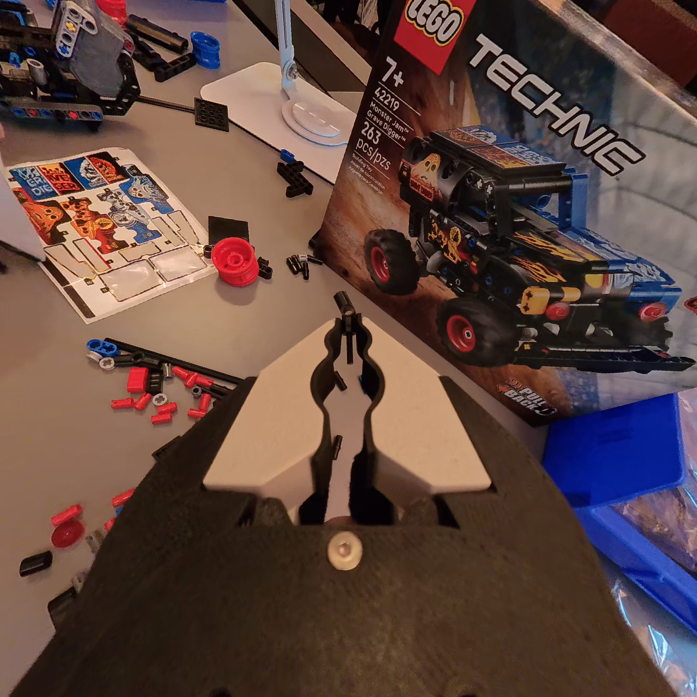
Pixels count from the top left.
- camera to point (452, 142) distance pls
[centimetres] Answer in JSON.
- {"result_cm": 15.9}
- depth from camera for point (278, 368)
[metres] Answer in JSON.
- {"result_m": 0.098}
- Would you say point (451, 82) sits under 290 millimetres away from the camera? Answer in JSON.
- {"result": true}
